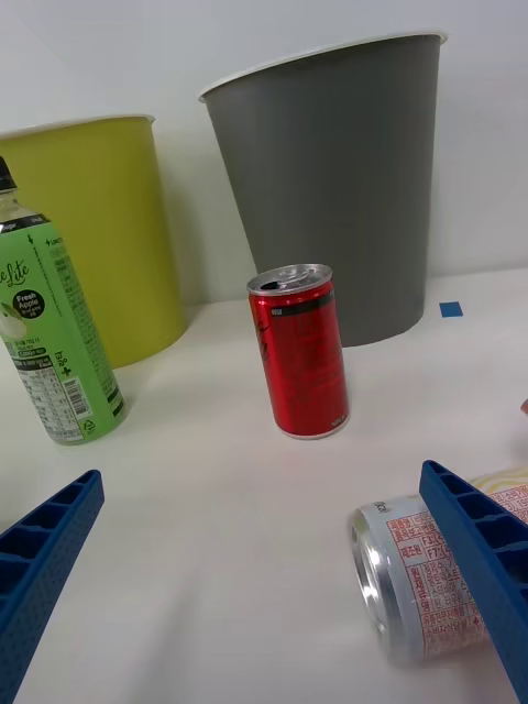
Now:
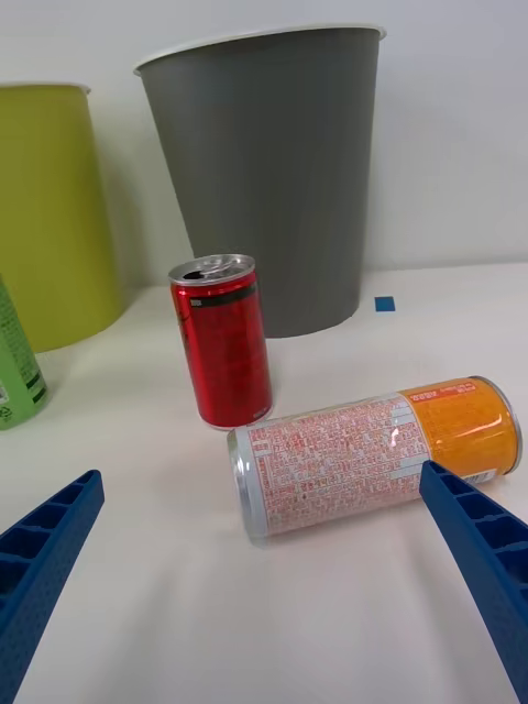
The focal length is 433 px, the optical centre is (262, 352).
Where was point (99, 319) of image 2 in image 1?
[166, 336]
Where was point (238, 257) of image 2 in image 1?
[313, 267]
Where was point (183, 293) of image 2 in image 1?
[262, 303]
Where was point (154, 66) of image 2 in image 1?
[219, 92]
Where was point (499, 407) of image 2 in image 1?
out of view
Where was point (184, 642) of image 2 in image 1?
[290, 649]
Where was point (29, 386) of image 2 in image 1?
[109, 400]
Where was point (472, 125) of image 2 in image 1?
out of view
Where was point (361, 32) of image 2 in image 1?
[423, 39]
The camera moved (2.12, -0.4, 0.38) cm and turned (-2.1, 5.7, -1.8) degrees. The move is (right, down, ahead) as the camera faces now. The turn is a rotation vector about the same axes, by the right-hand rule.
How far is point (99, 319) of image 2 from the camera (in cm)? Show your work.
In image 1: (166, 336)
Lens distortion: small
Corrected for the turn = (166, 336) rotated by (2.1, -5.7, 1.8) degrees = (120, 316)
Disparity in x = 120 − 99 = 21 px
Pixels from centre = 120 − 262 = -142 px
Depth = (focal length × move right − pixels from centre × move ahead) / disparity = (433 × 2.12 − (-142) × 0.38) / 21 = (917.96 − (-53.96)) / 21 = 971.92 / 21 = 46.3 cm
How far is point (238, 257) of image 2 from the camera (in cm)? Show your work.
In image 1: (313, 267)
Lens distortion: small
Corrected for the turn = (313, 267) rotated by (2.1, -5.7, 1.8) degrees = (273, 252)
Disparity in x = 273 − 238 = 35 px
Pixels from centre = 273 − 262 = 11 px
Depth = (focal length × move right − pixels from centre × move ahead) / disparity = (433 × 2.12 − 11 × 0.38) / 35 = (917.96 − 4.18) / 35 = 913.78 / 35 = 26.1 cm
